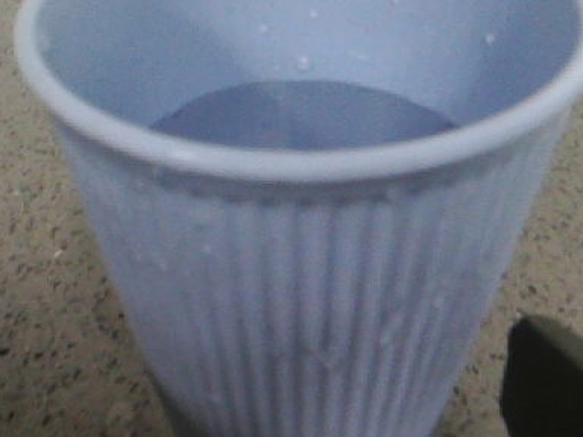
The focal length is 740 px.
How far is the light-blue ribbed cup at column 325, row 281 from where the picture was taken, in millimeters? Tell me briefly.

Close to 92 mm.

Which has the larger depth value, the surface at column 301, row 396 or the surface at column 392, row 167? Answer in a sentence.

The surface at column 301, row 396 is farther.

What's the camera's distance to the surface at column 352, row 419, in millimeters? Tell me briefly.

Roughly 121 mm.

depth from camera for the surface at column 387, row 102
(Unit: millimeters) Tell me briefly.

148 mm.

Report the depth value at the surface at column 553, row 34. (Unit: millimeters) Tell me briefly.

Looks like 110 mm.

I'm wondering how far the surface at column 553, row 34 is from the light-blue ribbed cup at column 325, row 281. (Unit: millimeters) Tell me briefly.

About 52 mm, straight-line.

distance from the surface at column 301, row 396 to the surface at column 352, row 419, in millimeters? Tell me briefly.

Best guess: 12 mm.

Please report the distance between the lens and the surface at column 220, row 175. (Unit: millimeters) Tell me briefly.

Around 79 mm.

